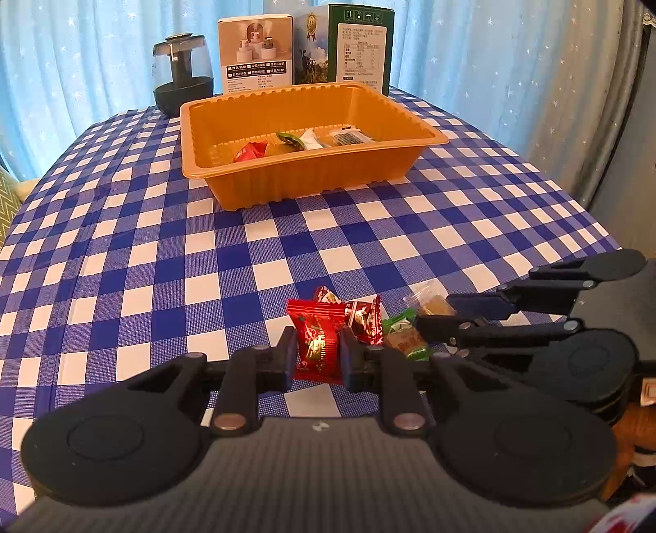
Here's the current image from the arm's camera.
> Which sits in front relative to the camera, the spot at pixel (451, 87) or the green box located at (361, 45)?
Closer: the green box located at (361, 45)
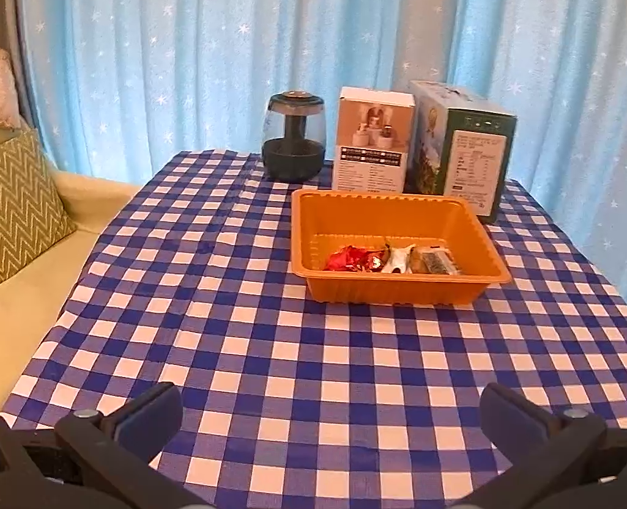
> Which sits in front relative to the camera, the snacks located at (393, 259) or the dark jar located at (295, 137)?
Closer: the snacks
